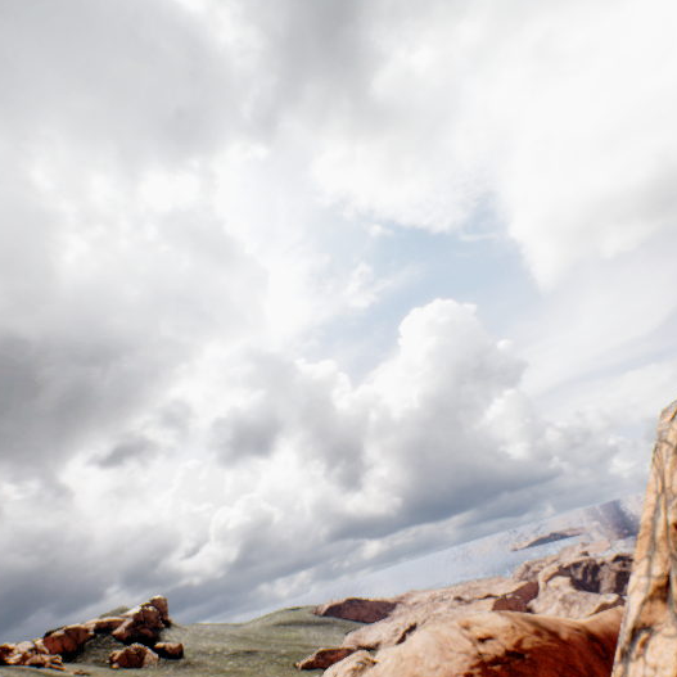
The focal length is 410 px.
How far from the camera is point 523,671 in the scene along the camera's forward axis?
517 inches

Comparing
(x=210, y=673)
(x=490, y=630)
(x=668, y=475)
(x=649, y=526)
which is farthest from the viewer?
(x=210, y=673)

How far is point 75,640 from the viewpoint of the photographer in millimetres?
74738

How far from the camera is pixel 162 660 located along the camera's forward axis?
7349 cm

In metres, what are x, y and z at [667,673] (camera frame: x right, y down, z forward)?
(5.96, 6.17, 7.89)

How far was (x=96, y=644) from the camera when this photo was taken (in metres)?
75.5

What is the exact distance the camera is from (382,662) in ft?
50.6

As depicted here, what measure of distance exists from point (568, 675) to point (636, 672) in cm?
622

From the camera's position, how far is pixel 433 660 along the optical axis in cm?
1432

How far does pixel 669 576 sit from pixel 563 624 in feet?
29.1

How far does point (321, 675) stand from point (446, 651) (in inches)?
3173

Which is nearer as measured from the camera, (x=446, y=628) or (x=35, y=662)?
(x=446, y=628)

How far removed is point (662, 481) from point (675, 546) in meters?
1.86

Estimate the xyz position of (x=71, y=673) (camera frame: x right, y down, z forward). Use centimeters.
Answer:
(-4075, 5068, 5838)

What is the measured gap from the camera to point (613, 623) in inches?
624

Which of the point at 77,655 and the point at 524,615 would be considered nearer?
the point at 524,615

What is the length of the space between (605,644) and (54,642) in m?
98.2

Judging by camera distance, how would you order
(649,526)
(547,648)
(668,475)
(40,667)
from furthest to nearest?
(40,667) > (547,648) > (649,526) > (668,475)

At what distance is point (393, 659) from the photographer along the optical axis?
49.8 feet

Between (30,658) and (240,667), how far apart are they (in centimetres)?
3557

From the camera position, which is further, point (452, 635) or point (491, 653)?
point (452, 635)

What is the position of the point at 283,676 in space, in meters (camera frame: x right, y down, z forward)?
(-10.58, 61.30, 72.81)

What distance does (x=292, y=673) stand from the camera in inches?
2951
